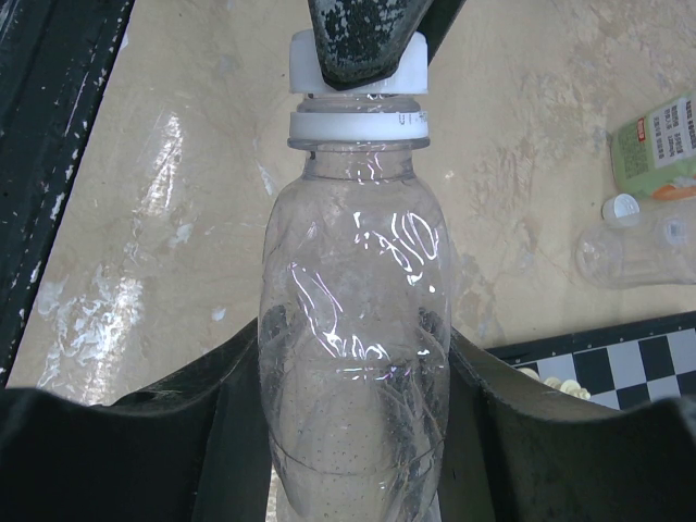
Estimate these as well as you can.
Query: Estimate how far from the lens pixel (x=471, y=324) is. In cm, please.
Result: 34.2
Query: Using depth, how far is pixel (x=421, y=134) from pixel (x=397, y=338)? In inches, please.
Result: 1.7
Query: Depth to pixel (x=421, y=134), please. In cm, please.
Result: 9.2
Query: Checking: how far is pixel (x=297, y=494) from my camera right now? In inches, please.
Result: 3.9
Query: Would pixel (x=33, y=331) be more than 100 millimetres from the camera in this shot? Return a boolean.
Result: true
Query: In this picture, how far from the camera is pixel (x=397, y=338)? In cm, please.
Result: 8.8
